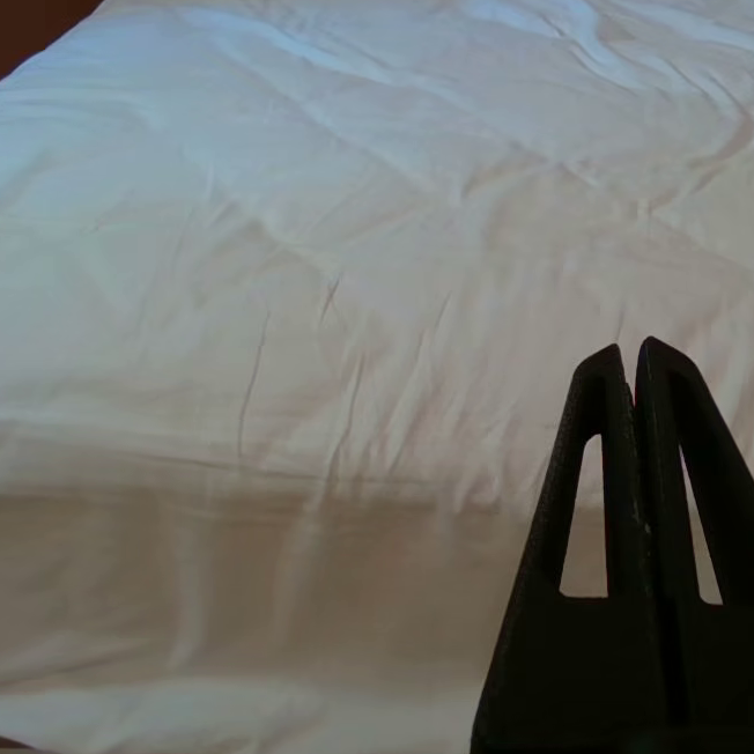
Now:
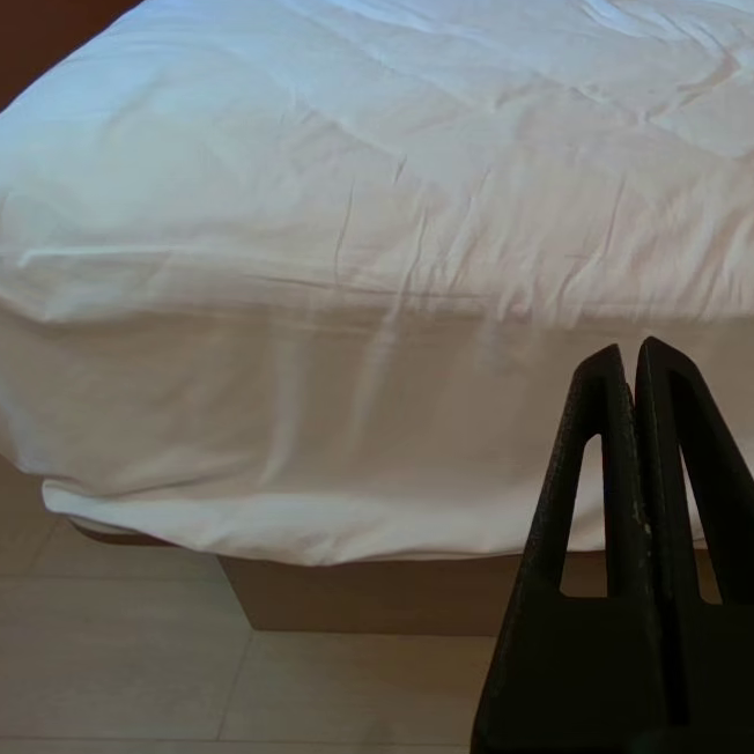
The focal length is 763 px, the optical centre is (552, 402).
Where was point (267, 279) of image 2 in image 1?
[147, 459]
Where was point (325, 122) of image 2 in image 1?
[244, 221]
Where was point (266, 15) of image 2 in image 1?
[194, 65]
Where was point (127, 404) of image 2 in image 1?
out of view
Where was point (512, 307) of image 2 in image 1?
[473, 496]
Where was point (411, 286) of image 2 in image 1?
[338, 468]
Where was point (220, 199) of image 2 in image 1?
[91, 343]
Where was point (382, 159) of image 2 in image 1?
[311, 278]
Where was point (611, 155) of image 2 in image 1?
[606, 270]
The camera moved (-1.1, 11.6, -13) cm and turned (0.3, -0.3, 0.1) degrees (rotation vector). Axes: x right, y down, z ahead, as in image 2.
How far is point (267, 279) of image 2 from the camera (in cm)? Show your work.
In image 1: (147, 459)
Lens distortion: small
Without the rotation = (147, 459) rotated by (-0.3, 0.3, -0.1) degrees = (152, 464)
Disparity in y = 464 - 279 = 185 px
Pixels from centre = 464 - 402 = 62 px
Depth = (focal length × move down - pixels from centre × move ahead) / disparity = (763 × 11.6 - 62 × (-13)) / 185 = (8850.8 - (-806)) / 185 = 9656.8 / 185 = 52.2 cm
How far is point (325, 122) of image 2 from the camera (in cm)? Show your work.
In image 1: (244, 221)
Lens distortion: small
Without the rotation = (244, 221) rotated by (-0.3, 0.3, -0.1) degrees = (249, 226)
Disparity in y = 226 - 122 = 104 px
Pixels from centre = 226 - 402 = -176 px
Depth = (focal length × move down - pixels from centre × move ahead) / disparity = (763 × 11.6 - (-176) × (-13)) / 104 = (8850.8 - 2288) / 104 = 6562.8 / 104 = 63.1 cm
